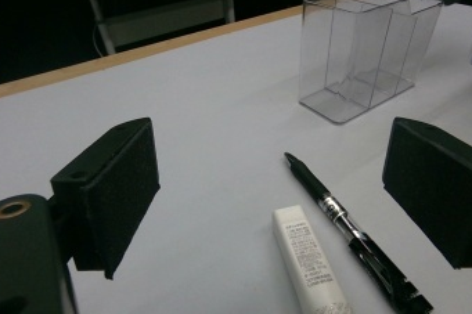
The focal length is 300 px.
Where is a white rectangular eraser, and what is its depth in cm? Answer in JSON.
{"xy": [306, 266], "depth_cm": 15.8}
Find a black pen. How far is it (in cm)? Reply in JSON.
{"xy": [352, 231], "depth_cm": 18.7}
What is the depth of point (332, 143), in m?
0.27
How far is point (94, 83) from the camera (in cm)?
38.2
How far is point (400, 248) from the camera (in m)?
0.18
